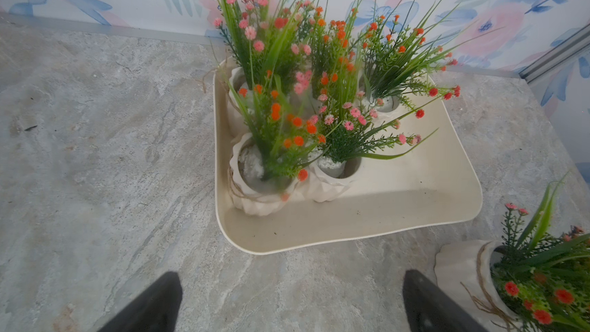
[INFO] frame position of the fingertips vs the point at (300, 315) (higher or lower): higher
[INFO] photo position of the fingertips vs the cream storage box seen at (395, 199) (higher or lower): lower
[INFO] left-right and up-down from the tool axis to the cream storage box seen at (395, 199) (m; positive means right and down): (0.168, 0.149)
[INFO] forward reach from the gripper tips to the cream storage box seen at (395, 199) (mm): 236
